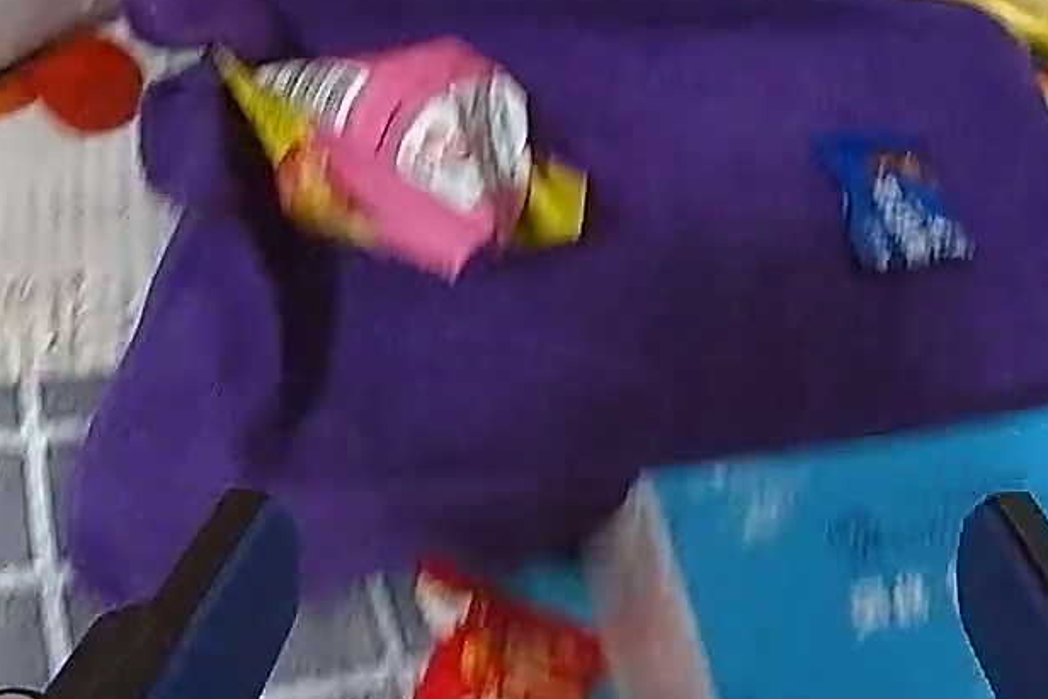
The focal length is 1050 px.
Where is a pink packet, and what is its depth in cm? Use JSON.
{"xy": [407, 147], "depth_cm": 26.2}
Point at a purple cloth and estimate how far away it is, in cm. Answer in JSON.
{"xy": [647, 240], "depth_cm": 35.2}
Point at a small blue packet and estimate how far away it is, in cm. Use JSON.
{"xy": [895, 208], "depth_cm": 37.6}
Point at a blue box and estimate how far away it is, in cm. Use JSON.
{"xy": [904, 631], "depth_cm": 22.4}
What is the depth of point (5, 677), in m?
0.204
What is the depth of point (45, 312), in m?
0.274
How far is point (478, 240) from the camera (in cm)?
26.3
